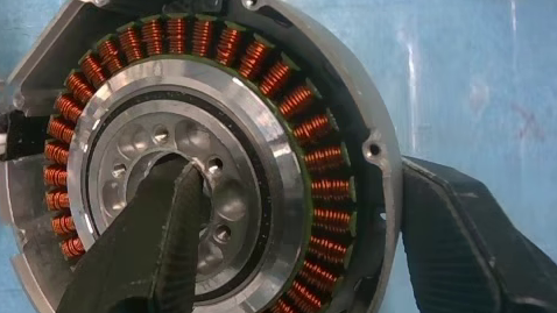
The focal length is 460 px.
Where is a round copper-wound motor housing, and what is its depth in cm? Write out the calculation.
Position in the image: (182, 61)
Edge pixels: (17, 70), (382, 293)
Size in pixels = sqrt((382 - 17)^2 + (293 - 70)^2) = 428 px
Physical size: about 9.8 cm
Distance from the camera = focal length * physical size / size in pixels = 460 * 9.8 / 428 = 10.5 cm
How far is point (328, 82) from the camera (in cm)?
9.5
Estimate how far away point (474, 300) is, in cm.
6.7
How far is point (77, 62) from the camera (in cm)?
11.7
